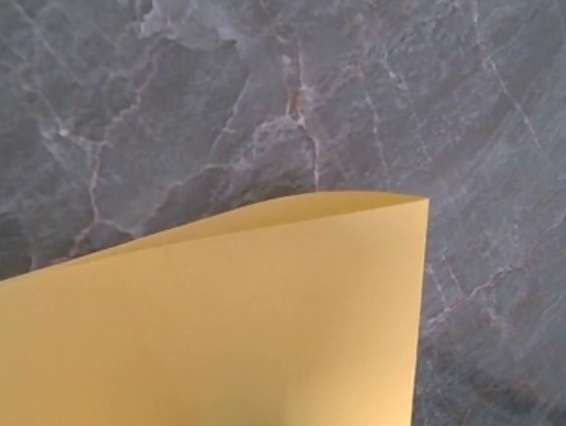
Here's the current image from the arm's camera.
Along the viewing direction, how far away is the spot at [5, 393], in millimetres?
Estimated at 66 millimetres.
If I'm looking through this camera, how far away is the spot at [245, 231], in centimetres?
The spot at [245, 231] sits about 8.0 centimetres away.
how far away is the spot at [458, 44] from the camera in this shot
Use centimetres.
That's 10.2 centimetres.
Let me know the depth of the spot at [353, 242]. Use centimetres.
About 9.2 centimetres.
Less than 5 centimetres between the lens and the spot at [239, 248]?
No
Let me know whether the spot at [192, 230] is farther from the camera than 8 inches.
No
